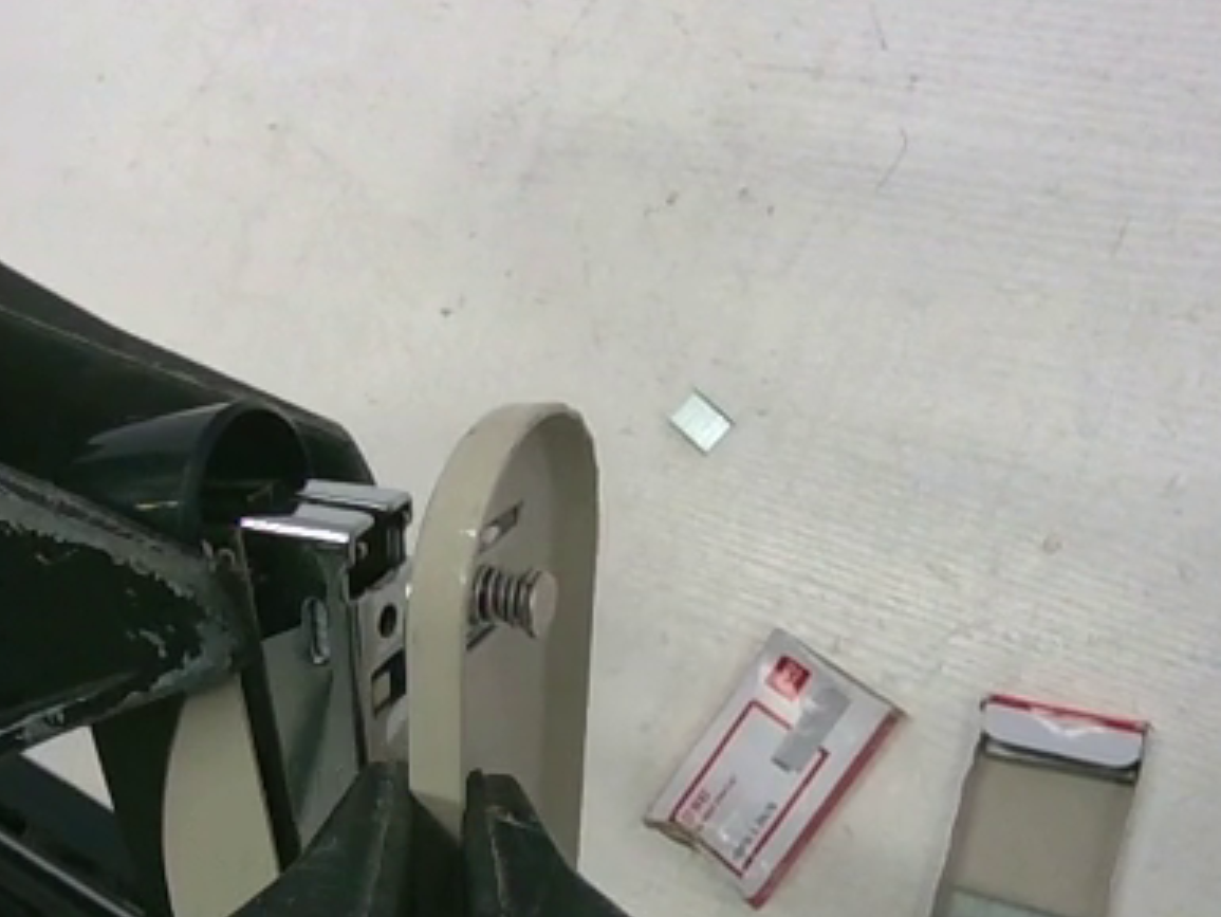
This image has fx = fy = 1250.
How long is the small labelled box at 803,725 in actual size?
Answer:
about 6.0 cm
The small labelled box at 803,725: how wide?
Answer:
about 4.0 cm
